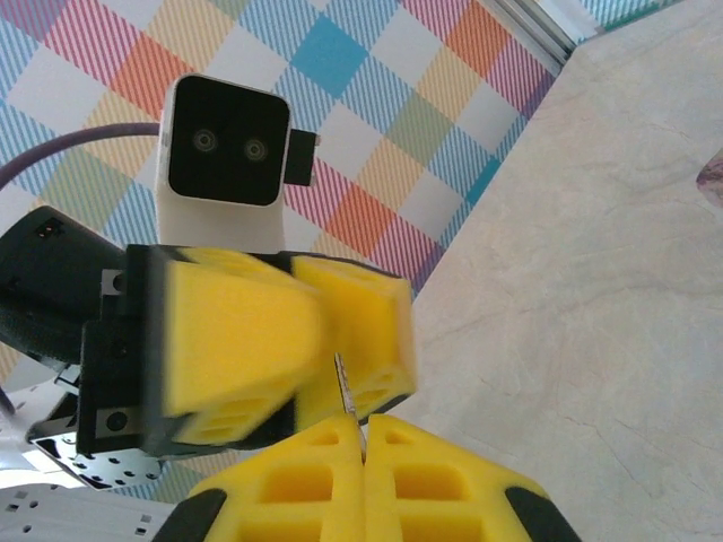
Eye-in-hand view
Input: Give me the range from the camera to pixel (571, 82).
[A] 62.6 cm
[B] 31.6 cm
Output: [A]
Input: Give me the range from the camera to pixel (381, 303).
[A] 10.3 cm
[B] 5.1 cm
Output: [A]
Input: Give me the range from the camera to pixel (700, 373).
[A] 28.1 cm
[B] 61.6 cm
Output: [A]
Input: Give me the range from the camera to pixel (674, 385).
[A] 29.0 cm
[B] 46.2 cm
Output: [A]
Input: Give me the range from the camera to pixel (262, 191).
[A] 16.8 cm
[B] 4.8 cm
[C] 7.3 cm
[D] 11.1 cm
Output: [A]
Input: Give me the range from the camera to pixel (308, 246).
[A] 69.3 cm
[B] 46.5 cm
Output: [A]
